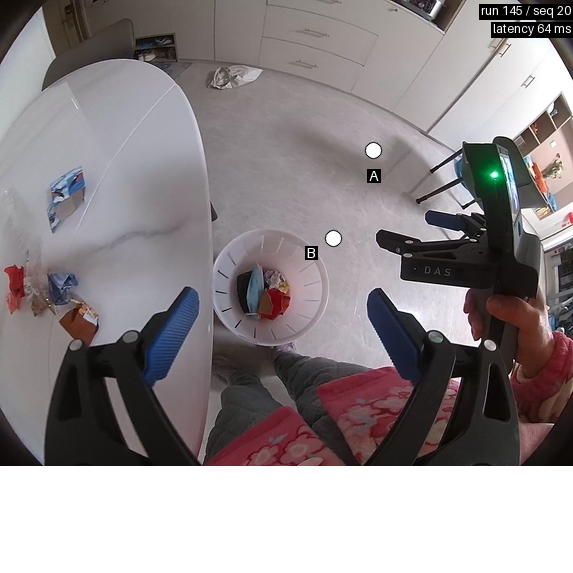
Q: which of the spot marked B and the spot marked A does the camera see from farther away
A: the spot marked A
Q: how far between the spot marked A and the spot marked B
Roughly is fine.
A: approx. 29 inches
